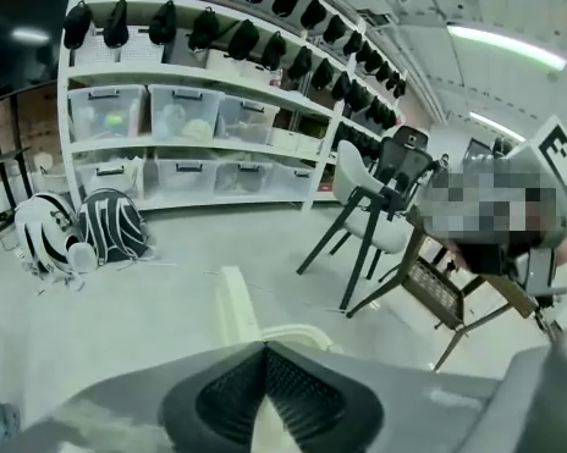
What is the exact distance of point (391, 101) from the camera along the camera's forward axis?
1854 mm

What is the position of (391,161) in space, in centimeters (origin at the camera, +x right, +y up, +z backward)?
(103.7, 63.1, -165.3)

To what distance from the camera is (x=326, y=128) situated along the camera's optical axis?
174.5 cm

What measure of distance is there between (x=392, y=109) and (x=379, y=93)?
12.13 inches

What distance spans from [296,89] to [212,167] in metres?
0.920

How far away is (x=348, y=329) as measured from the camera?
869mm

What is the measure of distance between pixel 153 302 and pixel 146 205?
71.2 centimetres

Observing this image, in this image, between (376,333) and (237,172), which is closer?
(376,333)

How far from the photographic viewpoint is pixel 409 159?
5.024 ft

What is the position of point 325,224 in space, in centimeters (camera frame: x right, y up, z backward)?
(43.1, 2.8, -189.1)

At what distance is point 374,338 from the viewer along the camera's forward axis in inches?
33.72

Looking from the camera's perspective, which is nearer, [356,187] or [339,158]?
[356,187]

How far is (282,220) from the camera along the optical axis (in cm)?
169.5

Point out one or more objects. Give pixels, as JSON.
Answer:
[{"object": "lid", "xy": [236, 303]}]

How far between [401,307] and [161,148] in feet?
6.591

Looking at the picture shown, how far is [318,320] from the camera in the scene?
86.7 centimetres

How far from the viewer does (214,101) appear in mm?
932

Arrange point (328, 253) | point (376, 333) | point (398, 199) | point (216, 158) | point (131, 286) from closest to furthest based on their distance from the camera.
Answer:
point (131, 286), point (376, 333), point (398, 199), point (216, 158), point (328, 253)
